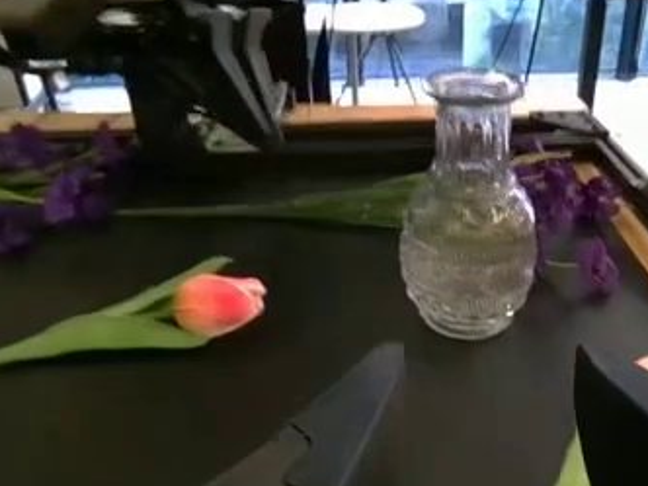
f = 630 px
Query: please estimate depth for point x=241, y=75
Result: The camera is 40.5cm from point x=241, y=75.
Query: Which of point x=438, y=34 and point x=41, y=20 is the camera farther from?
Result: Point x=438, y=34 sits farther back.
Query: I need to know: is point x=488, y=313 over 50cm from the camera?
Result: no
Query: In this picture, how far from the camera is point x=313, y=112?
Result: Approximately 64.5cm.
